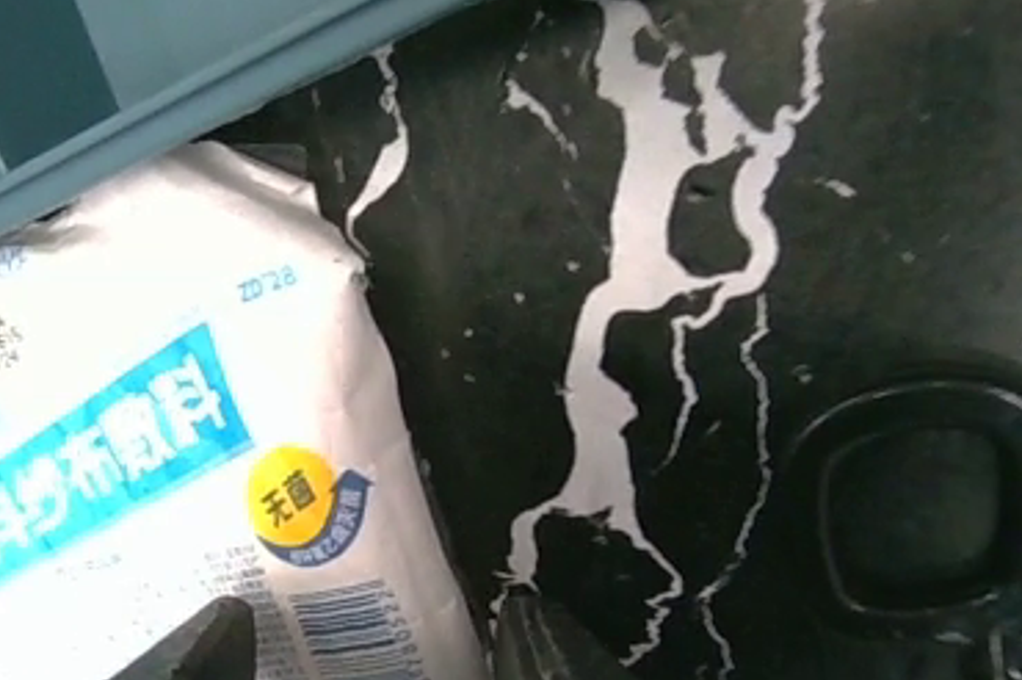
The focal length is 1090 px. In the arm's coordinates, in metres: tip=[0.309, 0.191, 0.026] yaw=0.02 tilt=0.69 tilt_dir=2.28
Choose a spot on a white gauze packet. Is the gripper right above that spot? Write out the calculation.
White gauze packet: at (133, 418)
Where the gripper would land: (373, 613)
Gap right in the image ≈ -0.030 m
Gap up in the image ≈ 0.027 m
Image right, in the arm's axes = (cos(yaw), sin(yaw)) = (cos(0.02), sin(0.02)) = (1.000, 0.020)
Image up, in the arm's axes = (-sin(yaw), cos(yaw)) = (-0.020, 1.000)
Move = gap right × image right + gap up × image up = -0.030 × (1.000, 0.020) + 0.027 × (-0.020, 1.000) = (-0.031, 0.026) m
New position = tip + move = (0.309, 0.191) + (-0.031, 0.026) = (0.278, 0.217) m
Length of the move = √((-0.031)² + 0.026²) = 0.040 m
Lined up (within 0.02 m)? 0.040 ≥ 0.02, so no
